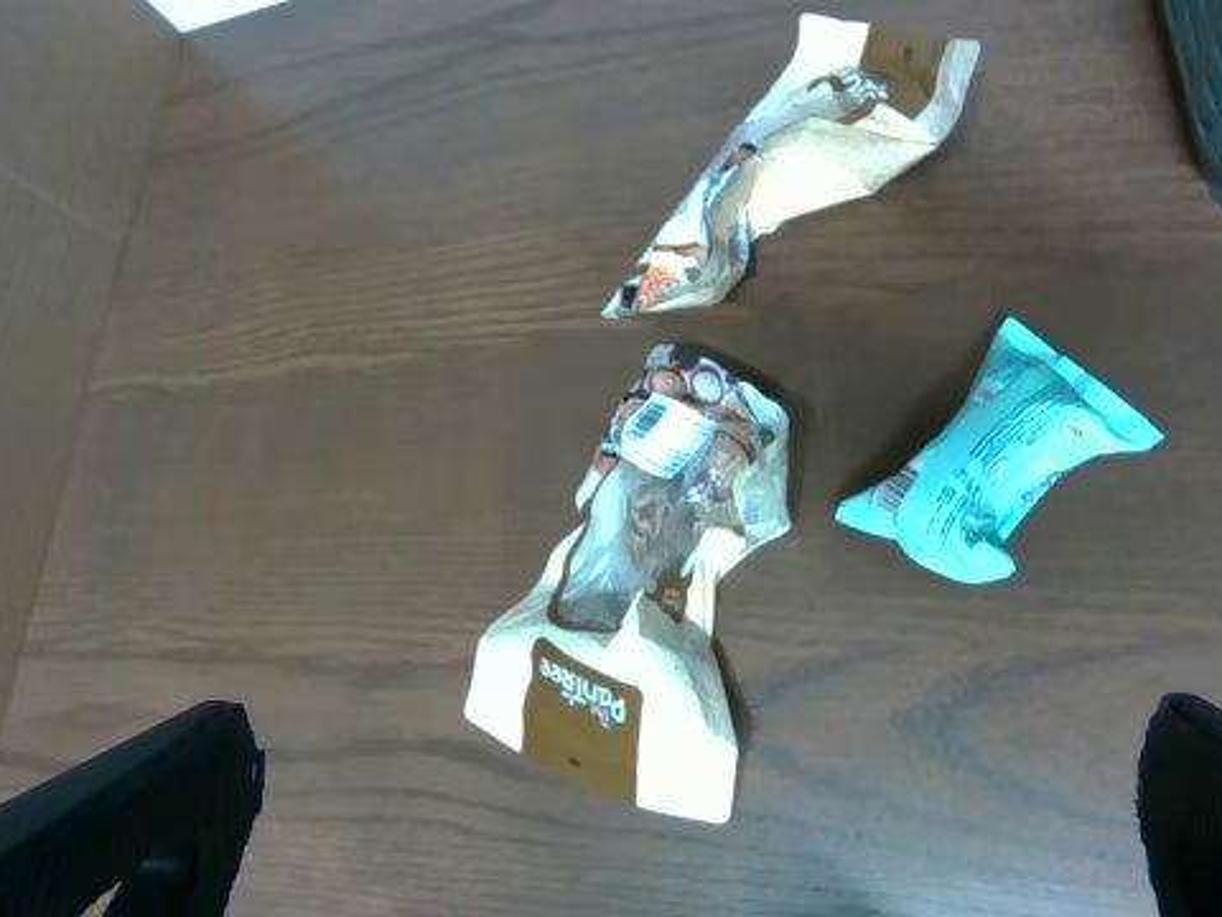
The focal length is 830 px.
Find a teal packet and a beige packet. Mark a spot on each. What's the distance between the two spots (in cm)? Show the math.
Teal packet: at (1039, 419), depth ≈ 34.8 cm
Beige packet: at (599, 689), depth ≈ 37.6 cm
Gap across the image ≈ 22.3 cm
Depth gap = 37.6 - 34.8 = 2.8 cm
Distance = sqrt(gap across the image^2 + depth gap^2) = sqrt(22.3^2 + 2.8^2) = 22.5 cm
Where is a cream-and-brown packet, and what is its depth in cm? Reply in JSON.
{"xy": [854, 115], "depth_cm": 40.6}
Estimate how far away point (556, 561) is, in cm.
44.2
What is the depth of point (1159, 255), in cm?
39.5
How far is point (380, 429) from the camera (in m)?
0.517
